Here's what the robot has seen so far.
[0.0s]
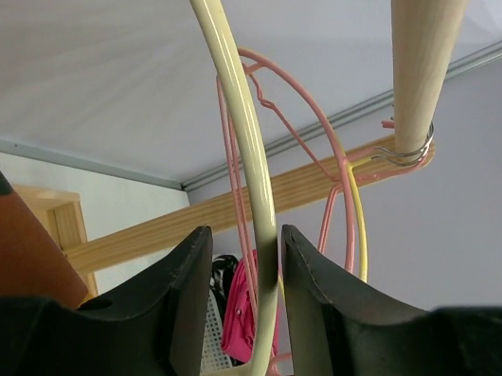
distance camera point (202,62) 60.4 cm
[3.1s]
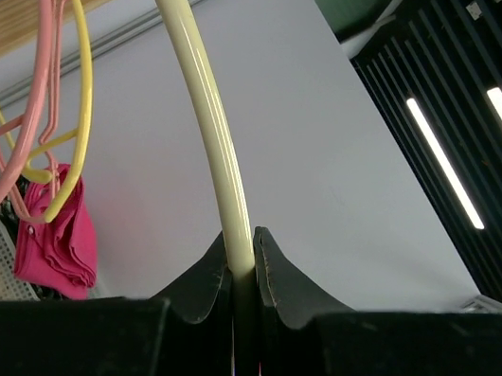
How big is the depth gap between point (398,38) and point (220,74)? 182.3 cm
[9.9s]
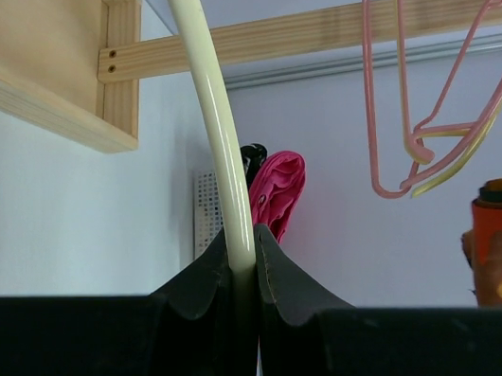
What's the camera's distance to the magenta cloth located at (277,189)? 75.9 cm
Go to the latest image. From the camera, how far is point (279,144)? 102.6 cm
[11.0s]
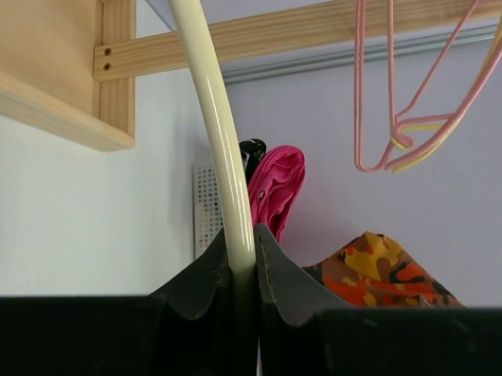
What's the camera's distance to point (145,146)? 63.2 cm
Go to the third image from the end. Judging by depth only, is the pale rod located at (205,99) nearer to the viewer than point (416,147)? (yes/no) yes
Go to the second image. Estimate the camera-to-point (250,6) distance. 95.2 cm
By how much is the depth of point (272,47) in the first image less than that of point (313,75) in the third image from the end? 32.3 cm
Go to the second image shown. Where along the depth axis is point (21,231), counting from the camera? 65.8 cm
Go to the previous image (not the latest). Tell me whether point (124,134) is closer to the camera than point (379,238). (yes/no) yes
